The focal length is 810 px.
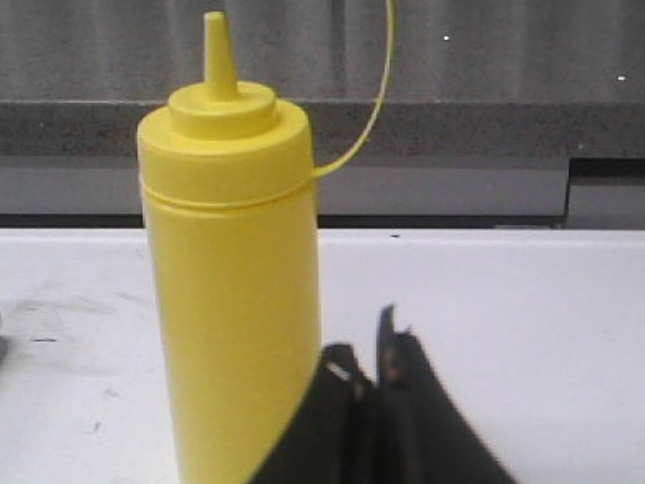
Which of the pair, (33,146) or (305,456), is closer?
(305,456)

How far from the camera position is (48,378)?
1.414 ft

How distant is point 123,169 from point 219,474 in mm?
285

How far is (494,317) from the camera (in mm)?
463

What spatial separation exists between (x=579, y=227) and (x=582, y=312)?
10.9 centimetres

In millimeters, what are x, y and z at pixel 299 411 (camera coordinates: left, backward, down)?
(3, -93, 19)

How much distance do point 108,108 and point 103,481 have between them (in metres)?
0.255

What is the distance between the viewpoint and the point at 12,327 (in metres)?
0.474

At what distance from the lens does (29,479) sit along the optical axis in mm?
369

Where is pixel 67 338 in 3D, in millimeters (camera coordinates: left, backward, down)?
(140, -462, 52)

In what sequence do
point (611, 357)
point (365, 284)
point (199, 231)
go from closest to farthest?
1. point (199, 231)
2. point (611, 357)
3. point (365, 284)

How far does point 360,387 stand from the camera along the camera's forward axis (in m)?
0.098

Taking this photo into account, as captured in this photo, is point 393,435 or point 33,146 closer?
point 393,435

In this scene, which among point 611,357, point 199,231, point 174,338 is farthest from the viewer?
point 611,357

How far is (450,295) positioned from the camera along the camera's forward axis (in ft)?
1.589

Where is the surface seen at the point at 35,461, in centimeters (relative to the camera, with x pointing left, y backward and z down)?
(12.7, -37.9, 9.6)

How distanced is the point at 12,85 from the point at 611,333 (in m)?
0.422

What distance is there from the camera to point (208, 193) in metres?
0.270

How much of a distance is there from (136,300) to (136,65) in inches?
8.10

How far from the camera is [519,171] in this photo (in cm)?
53.9

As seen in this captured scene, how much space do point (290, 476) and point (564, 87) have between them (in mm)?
496

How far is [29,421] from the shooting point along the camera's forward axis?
403 mm

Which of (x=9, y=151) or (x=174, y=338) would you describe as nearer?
(x=174, y=338)
